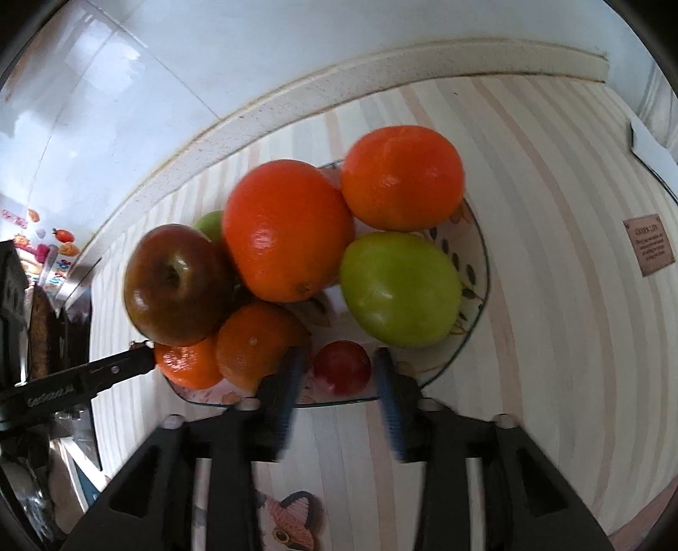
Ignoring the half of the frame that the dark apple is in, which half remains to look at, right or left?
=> Right
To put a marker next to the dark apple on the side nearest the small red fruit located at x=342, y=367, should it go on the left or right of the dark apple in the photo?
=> Right
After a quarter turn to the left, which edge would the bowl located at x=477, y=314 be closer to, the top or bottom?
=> Top
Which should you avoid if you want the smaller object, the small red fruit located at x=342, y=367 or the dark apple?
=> The dark apple
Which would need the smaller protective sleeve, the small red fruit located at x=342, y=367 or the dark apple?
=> The small red fruit
